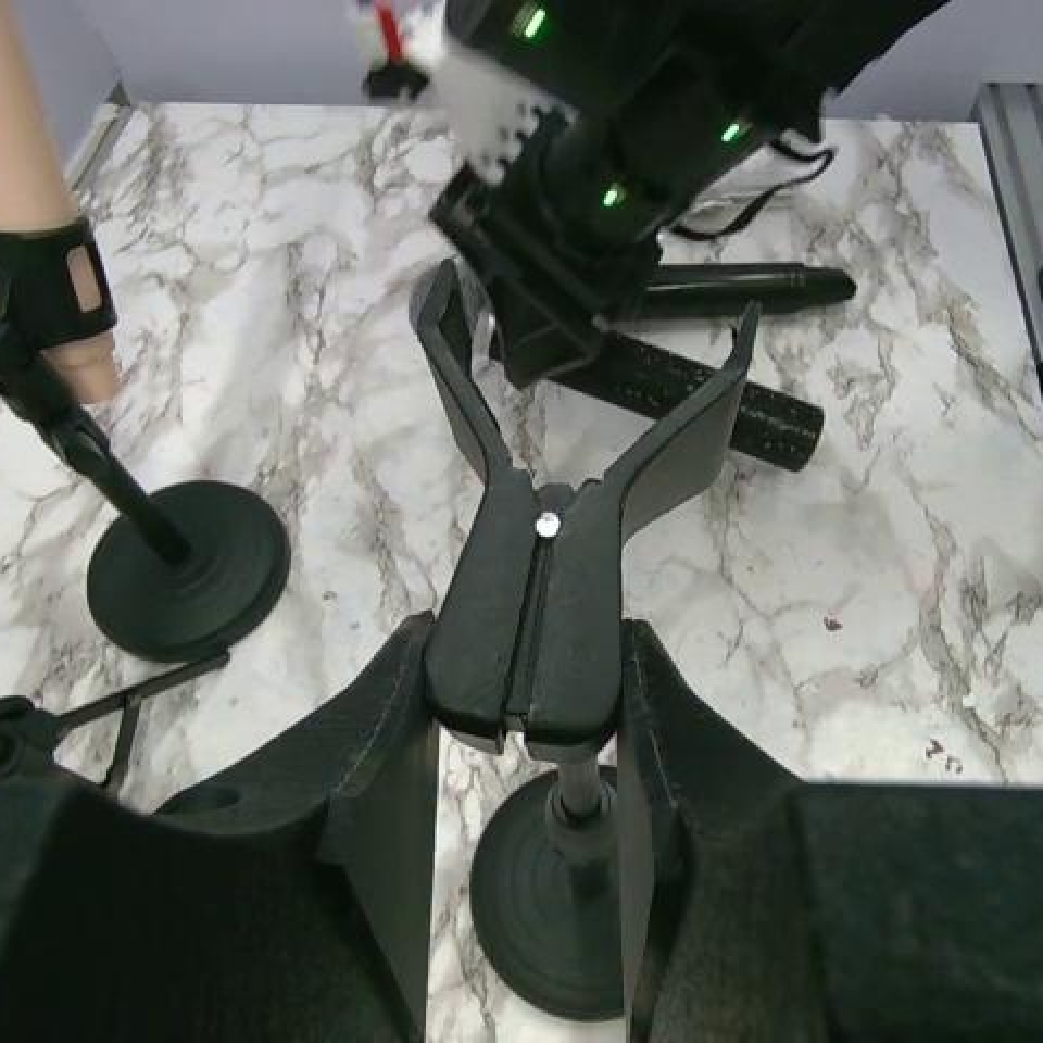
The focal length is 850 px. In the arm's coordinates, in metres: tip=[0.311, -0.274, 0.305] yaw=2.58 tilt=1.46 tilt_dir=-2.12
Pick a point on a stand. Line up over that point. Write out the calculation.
Stand: at (190, 566)
Going straight down, the gripper lands at: (533, 639)
Error right in the image ≈ -0.222 m
Error up in the image ≈ 0.177 m
Image right, in the arm's axes = (cos(yaw), sin(yaw)) = (cos(2.58), sin(2.58)) = (-0.846, 0.533)
Image up, in the arm's axes = (-sin(yaw), cos(yaw)) = (-0.533, -0.846)
Move = error right × image right + error up × image up = -0.222 × (-0.846, 0.533) + 0.177 × (-0.533, -0.846) = (0.093, -0.268) m
Target = tip + move = (0.311, -0.274) + (0.093, -0.268) = (0.404, -0.542) m
Distance to move = √(0.093² + (-0.268)²) = 0.284 m
Lined up before moving (within 0.02 m)? 0.284 ≥ 0.02, so no
